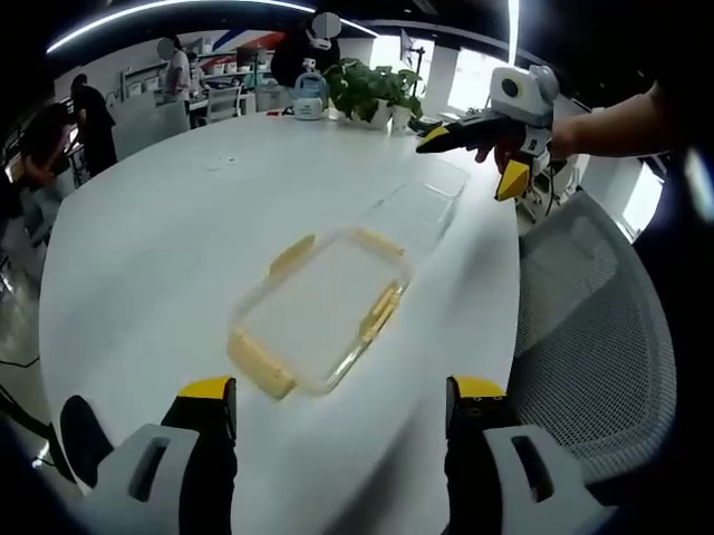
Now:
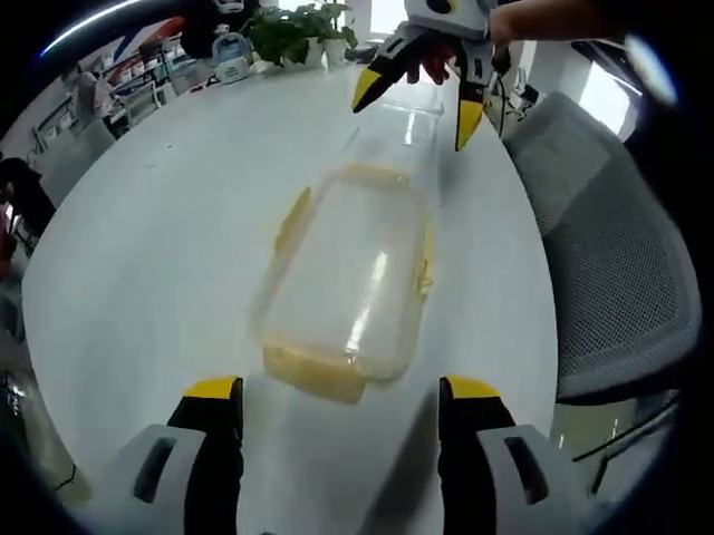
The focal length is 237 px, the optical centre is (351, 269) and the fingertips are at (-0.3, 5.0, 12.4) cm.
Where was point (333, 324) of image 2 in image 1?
[290, 339]
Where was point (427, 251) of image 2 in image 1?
[377, 309]
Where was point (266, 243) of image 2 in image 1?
[265, 263]
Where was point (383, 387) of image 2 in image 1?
[306, 397]
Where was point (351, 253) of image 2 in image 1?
[326, 296]
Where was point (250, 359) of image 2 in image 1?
[219, 337]
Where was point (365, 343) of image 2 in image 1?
[305, 360]
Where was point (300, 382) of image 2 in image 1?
[246, 367]
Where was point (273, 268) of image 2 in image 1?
[263, 285]
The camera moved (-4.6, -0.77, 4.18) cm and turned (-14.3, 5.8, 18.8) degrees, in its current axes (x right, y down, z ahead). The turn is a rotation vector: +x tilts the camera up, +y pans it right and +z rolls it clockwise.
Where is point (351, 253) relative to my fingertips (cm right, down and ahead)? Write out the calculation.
In image 1: (326, 296)
Lens distortion: small
Without the rotation = (326, 296) rotated by (14.3, -5.8, -18.8) degrees = (302, 248)
Disparity in x = 302 - 351 = -49 px
Pixels from centre = 302 - 351 = -49 px
Depth = (focal length * move right - pixels from centre * move ahead) / disparity = (237 * (-4.6) - (-49) * 4.18) / (-49) = (-1090.2 - (-204.82)) / (-49) = -885.38 / (-49) = 18.1 cm
Right of the camera = (x - centre x) * depth / focal length = (351 - 351) * 18.1 / 237 = 0.0 cm
Down from the camera = (y - centre y) * depth / focal length = (253 - 269) * 18.1 / 237 = -1.2 cm
From the fingertips = (right, down, depth) - fingertips = (0.0, -1.2, 18.1) - (-0.3, 5.0, 12.4) = (0.3, -6.2, 5.7) cm
Between the fingers? no
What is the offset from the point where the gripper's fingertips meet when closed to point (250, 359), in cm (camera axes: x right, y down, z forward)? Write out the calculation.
In image 1: (219, 337)
Lens distortion: too large to triangulate
Depth ~ 13.8 cm
Right of the camera ~ -6.7 cm
Down from the camera ~ 5.9 cm
From the fingertips = (right, down, depth) - fingertips = (-6.7, 5.9, 13.8) - (-0.3, 5.0, 12.4) = (-6.4, 0.9, 1.4) cm
Between the fingers? no
